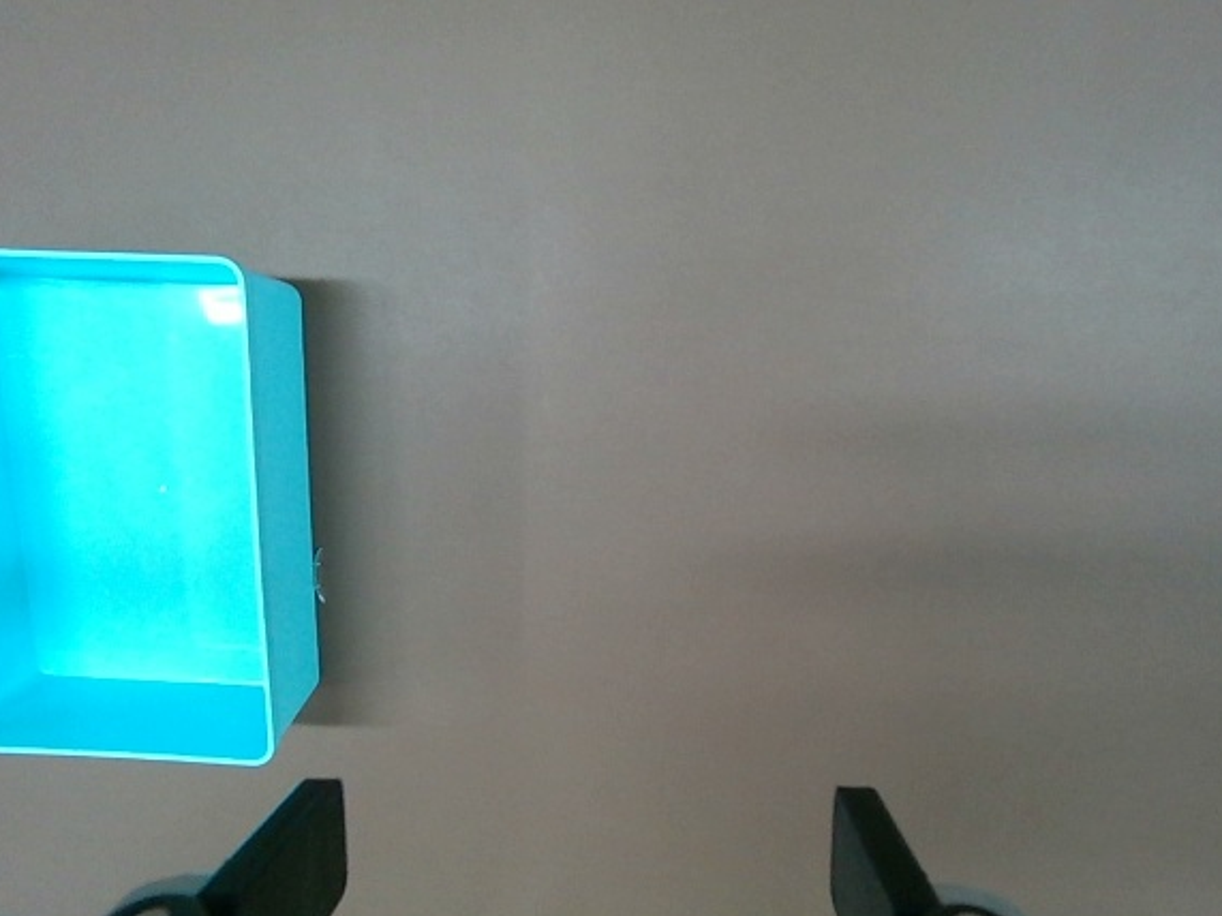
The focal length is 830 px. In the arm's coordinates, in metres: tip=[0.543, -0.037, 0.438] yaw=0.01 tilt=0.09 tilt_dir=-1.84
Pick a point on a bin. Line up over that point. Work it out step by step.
Bin: at (279, 514)
Going straight down, the gripper lands at: (642, 501)
Gap right in the picture ~ -0.237 m
Gap up in the picture ~ 0.005 m
Picture right, in the arm's axes = (cos(yaw), sin(yaw)) = (cos(0.01), sin(0.01)) = (1.000, 0.010)
Picture up, in the arm's axes = (-sin(yaw), cos(yaw)) = (-0.010, 1.000)
Move = gap right * picture right + gap up * picture up = -0.237 * (1.000, 0.010) + 0.005 * (-0.010, 1.000) = (-0.237, 0.003) m
New position = tip + move = (0.543, -0.037) + (-0.237, 0.003) = (0.306, -0.034) m
Length of the move = sqrt((-0.237)**2 + 0.003**2) = 0.237 m
Lined up before the move (within 0.02 m)? 0.237 >= 0.02, so no
